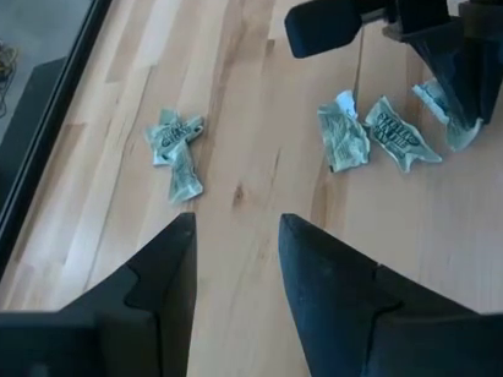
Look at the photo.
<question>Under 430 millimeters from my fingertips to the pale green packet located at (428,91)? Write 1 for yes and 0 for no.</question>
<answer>1</answer>
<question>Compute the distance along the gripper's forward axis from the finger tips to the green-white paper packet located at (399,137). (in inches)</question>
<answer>6.0 inches</answer>
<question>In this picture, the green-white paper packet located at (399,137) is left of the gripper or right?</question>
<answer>Right</answer>
